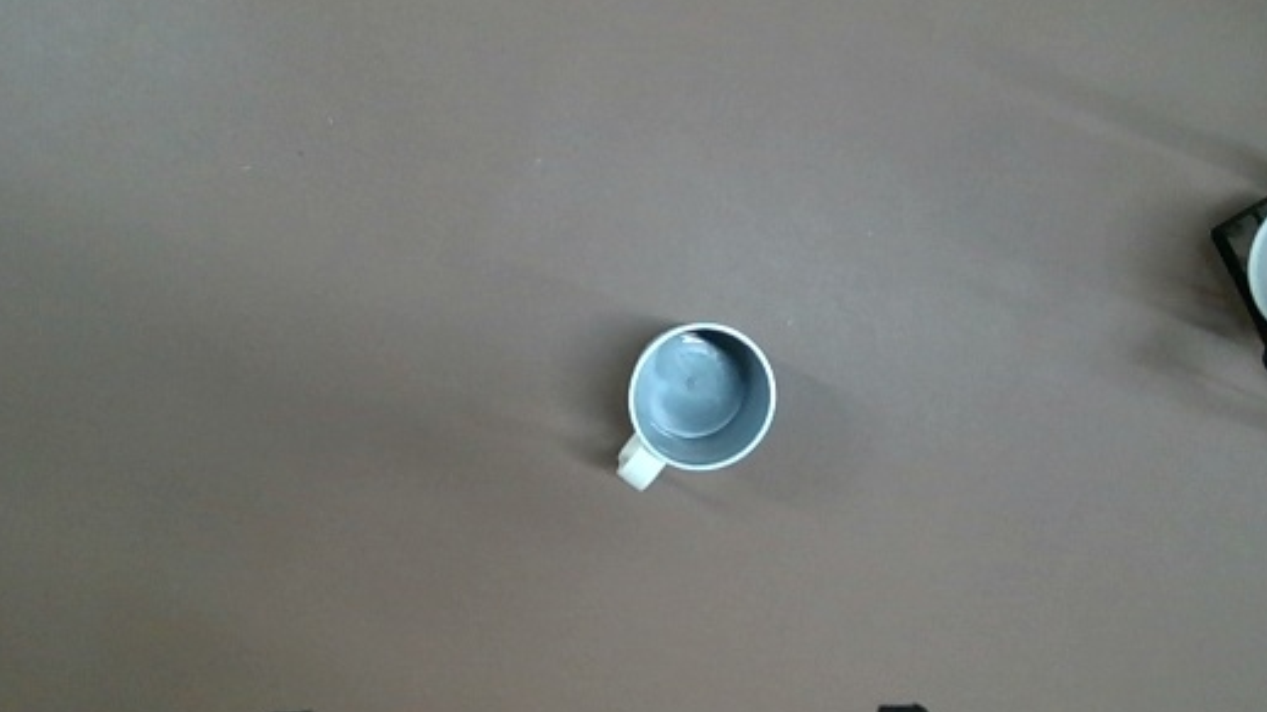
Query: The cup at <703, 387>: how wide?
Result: 0.088 m
